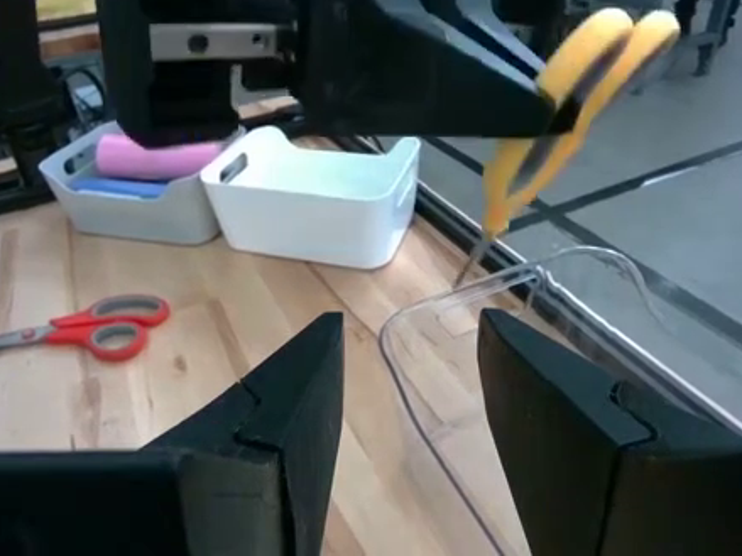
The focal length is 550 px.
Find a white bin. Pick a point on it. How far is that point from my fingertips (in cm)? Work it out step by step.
Where the fingertips would meet: at (424, 344), depth ~ 10.9 cm
White bin: at (315, 207), depth ~ 49.5 cm
Forward = object depth - fingertip depth = 49.5 - 10.9 = 38.6 cm
Right of the fingertips ~ -6.1 cm
Down from the fingertips ~ -5.7 cm
Total distance = sqrt(forward**2 + right**2 + down**2) = sqrt(38.6**2 + (-6.1)**2 + (-5.7)**2) = 39.5 cm
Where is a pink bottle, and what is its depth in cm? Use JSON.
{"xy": [127, 161], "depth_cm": 61.8}
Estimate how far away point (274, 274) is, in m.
0.530
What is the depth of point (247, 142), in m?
0.607
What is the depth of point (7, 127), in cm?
63.0
